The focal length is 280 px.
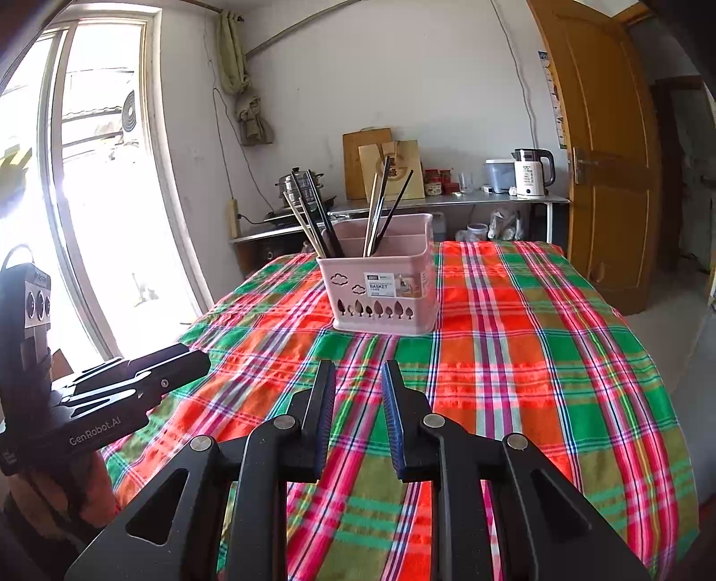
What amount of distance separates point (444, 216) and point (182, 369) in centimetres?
158.1

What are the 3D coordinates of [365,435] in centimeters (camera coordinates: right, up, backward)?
(0.9, -12.4, -23.2)

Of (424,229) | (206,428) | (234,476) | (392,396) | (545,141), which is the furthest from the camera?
(545,141)

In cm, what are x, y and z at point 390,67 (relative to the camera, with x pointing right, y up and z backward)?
(21.1, 141.9, -122.5)

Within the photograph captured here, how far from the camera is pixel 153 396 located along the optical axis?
0.116 m

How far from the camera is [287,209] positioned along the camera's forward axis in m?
1.433

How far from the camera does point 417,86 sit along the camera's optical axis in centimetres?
125.1

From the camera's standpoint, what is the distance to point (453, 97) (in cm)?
122.2

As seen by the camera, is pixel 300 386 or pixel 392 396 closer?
pixel 392 396

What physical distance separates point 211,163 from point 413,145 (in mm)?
1126

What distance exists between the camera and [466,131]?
130.2 centimetres

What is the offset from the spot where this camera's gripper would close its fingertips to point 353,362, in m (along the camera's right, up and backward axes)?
(-0.004, -0.039, -0.198)

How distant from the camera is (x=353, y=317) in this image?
1.270 feet

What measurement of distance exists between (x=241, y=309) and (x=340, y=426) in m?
0.364

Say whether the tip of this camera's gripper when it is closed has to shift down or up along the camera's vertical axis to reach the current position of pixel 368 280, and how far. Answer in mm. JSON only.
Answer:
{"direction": "up", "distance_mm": 61}

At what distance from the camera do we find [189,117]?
1.071m

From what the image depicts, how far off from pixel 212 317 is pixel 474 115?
166.1 centimetres

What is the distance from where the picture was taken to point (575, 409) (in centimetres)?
18.5

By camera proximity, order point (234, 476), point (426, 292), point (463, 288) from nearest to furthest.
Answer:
point (234, 476) → point (426, 292) → point (463, 288)

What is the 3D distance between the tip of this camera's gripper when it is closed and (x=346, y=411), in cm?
15.2

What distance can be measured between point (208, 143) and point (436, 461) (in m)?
1.751

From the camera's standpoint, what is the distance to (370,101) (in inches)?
53.98

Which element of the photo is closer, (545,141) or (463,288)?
(463,288)

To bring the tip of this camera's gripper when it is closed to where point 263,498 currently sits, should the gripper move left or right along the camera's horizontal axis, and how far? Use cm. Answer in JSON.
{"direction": "left", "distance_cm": 2.2}

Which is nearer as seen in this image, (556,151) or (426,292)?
(426,292)

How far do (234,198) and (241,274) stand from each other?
1.557 feet

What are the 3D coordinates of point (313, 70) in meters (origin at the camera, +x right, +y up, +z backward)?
(-0.282, 1.514, -1.327)
